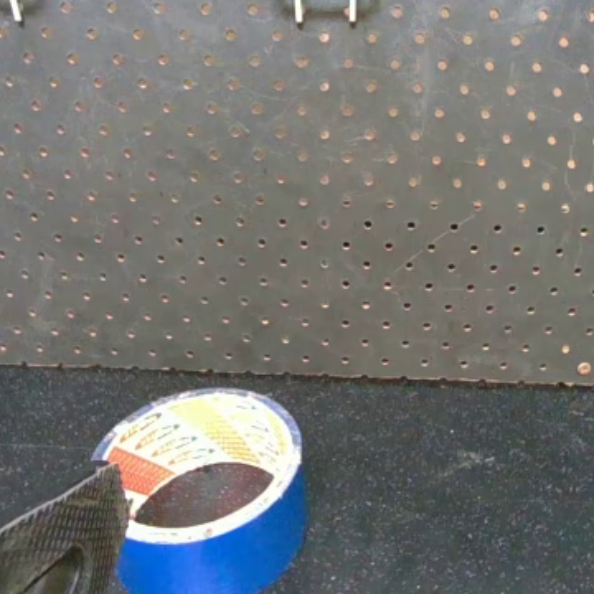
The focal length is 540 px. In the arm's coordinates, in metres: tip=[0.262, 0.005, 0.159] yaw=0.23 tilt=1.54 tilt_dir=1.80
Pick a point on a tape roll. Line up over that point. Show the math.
Tape roll: pixel (207, 485)
Spot straight below the gripper: below the image
Error right in the image ≈ -0.083 m
Error up in the image ≈ 0.124 m
Image right, in the arm's axes = (cos(yaw), sin(yaw)) = (cos(0.23), sin(0.23)) = (0.974, 0.228)
Image up, in the arm's axes = (-sin(yaw), cos(yaw)) = (-0.228, 0.974)
Move = error right × image right + error up × image up = -0.083 × (0.974, 0.228) + 0.124 × (-0.228, 0.974) = (-0.109, 0.102) m
Goal = tip + move = (0.262, 0.005) + (-0.109, 0.102) = (0.153, 0.107) m
Distance to move = √((-0.109)² + 0.102²) = 0.149 m
Already lined up (within 0.02 m)? 0.149 ≥ 0.02, so no
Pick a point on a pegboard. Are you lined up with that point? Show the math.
Pegboard: pixel (418, 197)
Spot straight below the gripper: below the image
Error right in the image ≈ 0.027 m
Error up in the image ≈ 0.237 m
Image right, in the arm's axes = (cos(yaw), sin(yaw)) = (cos(0.23), sin(0.23)) = (0.974, 0.228)
Image up, in the arm's axes = (-sin(yaw), cos(yaw)) = (-0.228, 0.974)
Move = error right × image right + error up × image up = 0.027 × (0.974, 0.228) + 0.237 × (-0.228, 0.974) = (-0.028, 0.237) m
Goal = tip + move = (0.262, 0.005) + (-0.028, 0.237) = (0.234, 0.242) m
Distance to move = √((-0.028)² + 0.237²) = 0.239 m
Lined up (within 0.02 m)? 0.239 ≥ 0.02, so no
